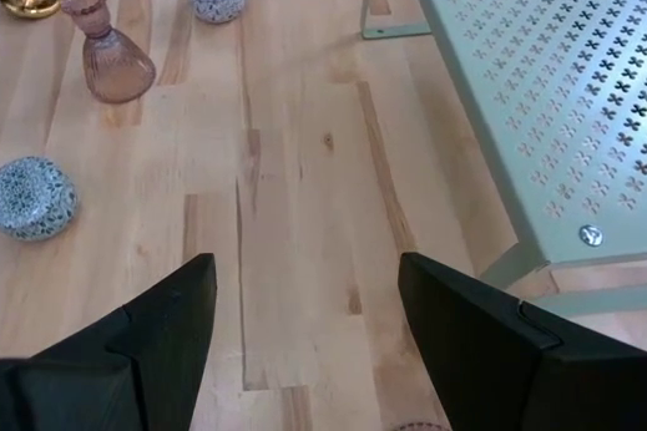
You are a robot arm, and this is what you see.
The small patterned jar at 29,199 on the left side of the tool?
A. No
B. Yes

B

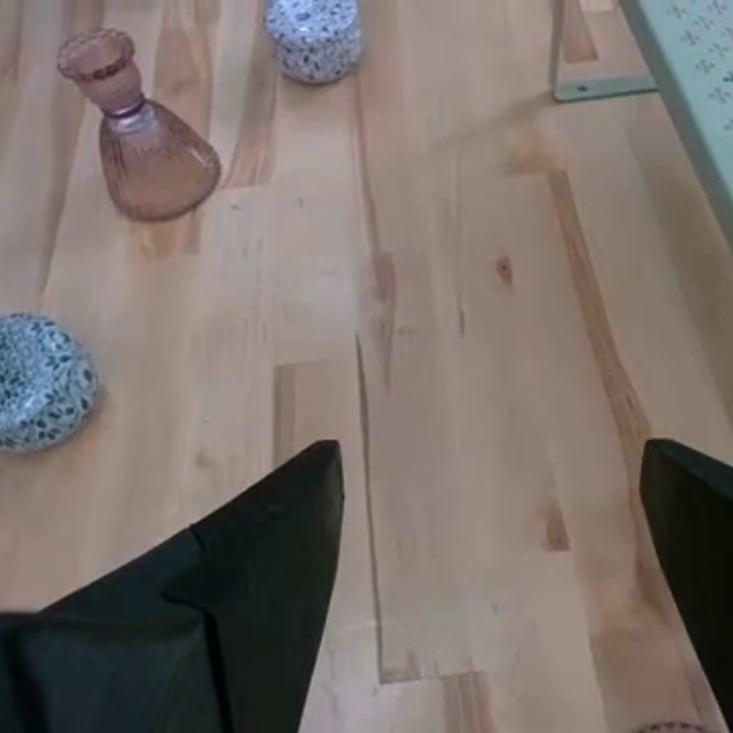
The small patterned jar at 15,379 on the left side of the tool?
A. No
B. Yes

B

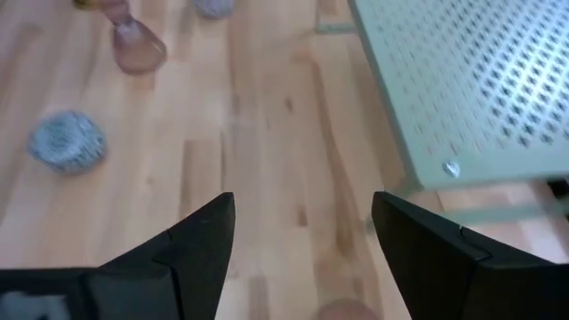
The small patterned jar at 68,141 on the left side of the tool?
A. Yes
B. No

A

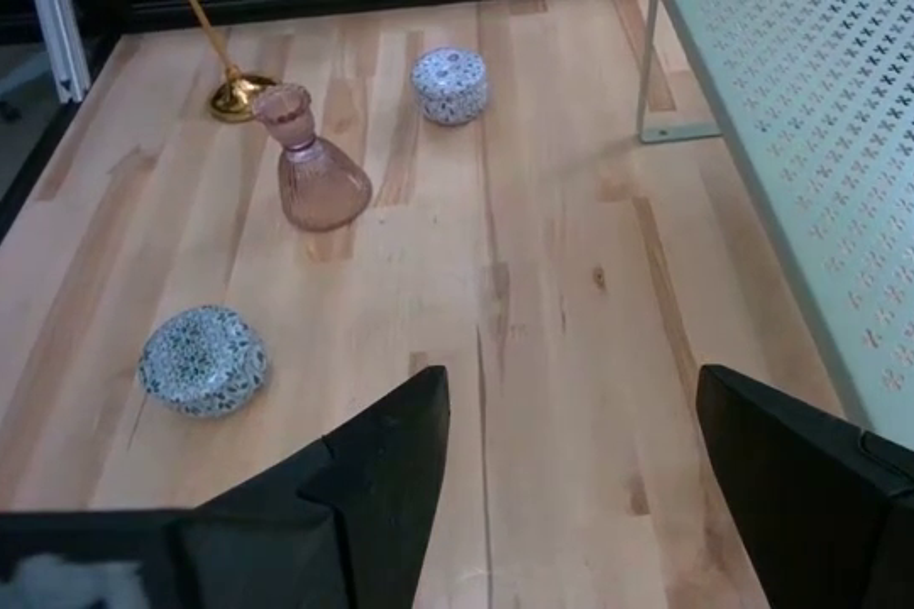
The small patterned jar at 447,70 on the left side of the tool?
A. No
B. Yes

B

